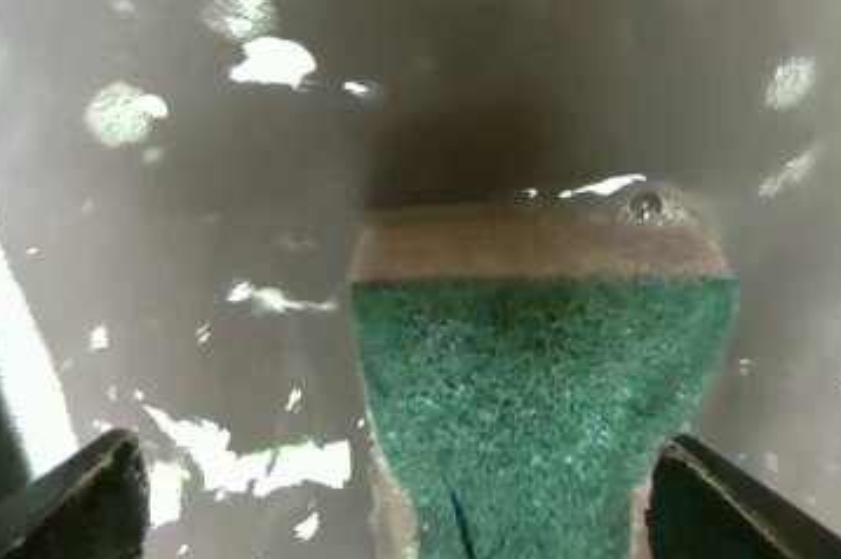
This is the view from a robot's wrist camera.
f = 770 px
Prompt: How much reach is still needed along the approach axis to get level with the sponge?
Response: 0.013 meters

Prompt: To point my fingers straight at the sponge, up or down in my image?
Response: up

Prompt: How far do I need to slide sideways to line up with the sponge?
Response: right 0.020 meters

